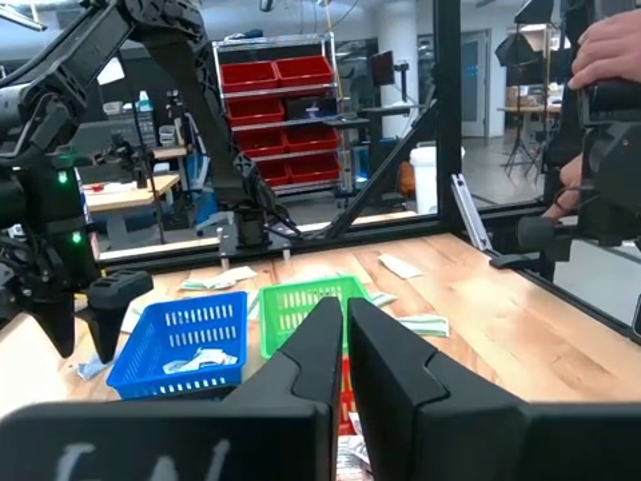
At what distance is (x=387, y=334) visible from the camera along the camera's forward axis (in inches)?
3.27

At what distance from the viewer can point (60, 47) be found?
434 mm

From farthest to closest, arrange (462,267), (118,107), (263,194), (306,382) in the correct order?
(118,107)
(263,194)
(462,267)
(306,382)

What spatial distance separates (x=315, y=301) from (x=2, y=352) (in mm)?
394

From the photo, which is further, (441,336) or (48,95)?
(441,336)

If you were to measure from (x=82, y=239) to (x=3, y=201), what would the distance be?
0.076m

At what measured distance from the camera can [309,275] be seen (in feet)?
2.182

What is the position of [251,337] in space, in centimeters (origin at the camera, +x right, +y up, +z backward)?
(-8.1, -11.3, -50.1)

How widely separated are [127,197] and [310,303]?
5.292 feet

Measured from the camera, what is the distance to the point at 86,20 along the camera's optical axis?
0.454 meters

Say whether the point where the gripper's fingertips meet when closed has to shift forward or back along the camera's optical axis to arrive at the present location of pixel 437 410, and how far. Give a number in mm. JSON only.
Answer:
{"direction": "back", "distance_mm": 53}

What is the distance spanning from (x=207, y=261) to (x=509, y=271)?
18.88 inches

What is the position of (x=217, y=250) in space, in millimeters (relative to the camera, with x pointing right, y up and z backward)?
(-187, -18, -774)

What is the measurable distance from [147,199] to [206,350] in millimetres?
1519

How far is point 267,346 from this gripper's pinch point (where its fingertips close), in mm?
294

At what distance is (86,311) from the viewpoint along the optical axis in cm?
40.1

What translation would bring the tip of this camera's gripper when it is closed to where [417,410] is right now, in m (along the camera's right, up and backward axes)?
(0.007, -0.003, 0.050)

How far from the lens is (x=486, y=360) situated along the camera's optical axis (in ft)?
1.389

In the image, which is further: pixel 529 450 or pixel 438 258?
pixel 438 258

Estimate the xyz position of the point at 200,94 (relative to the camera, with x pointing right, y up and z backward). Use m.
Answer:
(-0.167, 0.204, -0.597)

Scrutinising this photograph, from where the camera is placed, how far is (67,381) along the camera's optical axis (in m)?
0.447

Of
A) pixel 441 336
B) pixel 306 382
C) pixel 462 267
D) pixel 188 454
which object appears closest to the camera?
pixel 188 454

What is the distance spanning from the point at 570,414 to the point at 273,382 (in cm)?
4.0

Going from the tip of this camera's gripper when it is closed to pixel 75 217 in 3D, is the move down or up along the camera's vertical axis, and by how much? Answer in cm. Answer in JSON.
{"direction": "up", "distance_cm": 4.3}

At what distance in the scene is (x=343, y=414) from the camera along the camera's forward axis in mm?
348

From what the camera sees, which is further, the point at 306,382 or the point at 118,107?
the point at 118,107

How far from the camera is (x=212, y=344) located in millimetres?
485
